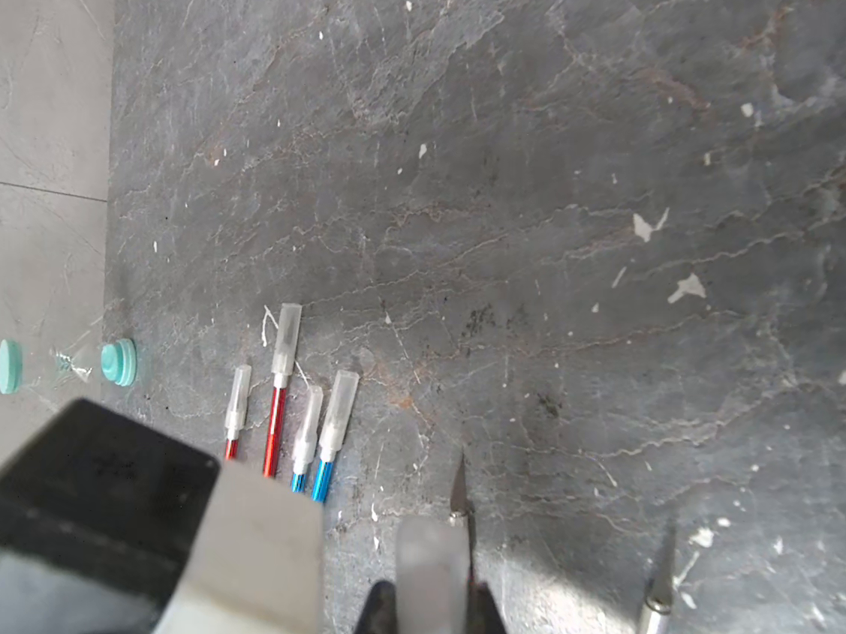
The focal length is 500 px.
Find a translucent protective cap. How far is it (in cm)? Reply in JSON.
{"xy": [344, 391], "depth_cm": 26.7}
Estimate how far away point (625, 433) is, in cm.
17.4
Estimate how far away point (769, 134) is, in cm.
14.8
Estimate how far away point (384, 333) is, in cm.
25.6
